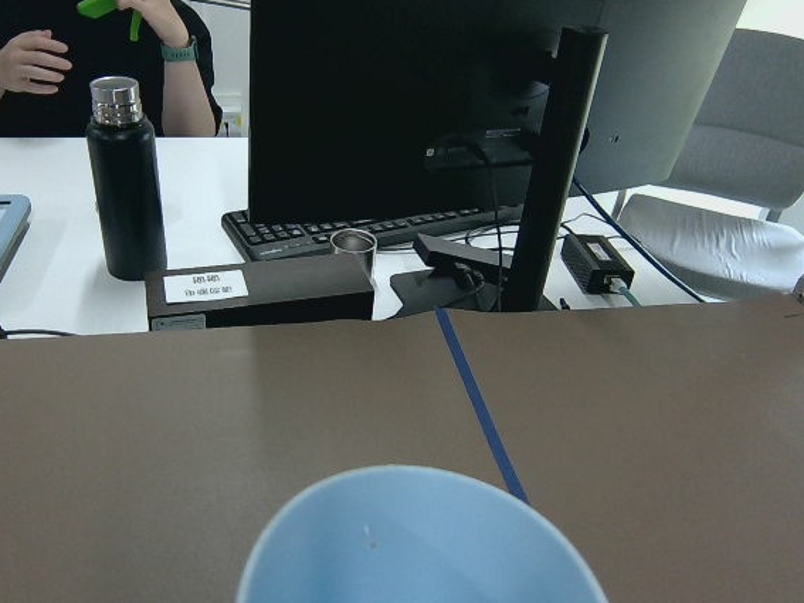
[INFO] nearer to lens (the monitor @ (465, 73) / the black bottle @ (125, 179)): monitor
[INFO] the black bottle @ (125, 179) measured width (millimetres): 68
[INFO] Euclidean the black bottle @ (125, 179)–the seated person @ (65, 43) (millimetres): 633
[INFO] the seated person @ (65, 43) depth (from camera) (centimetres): 118
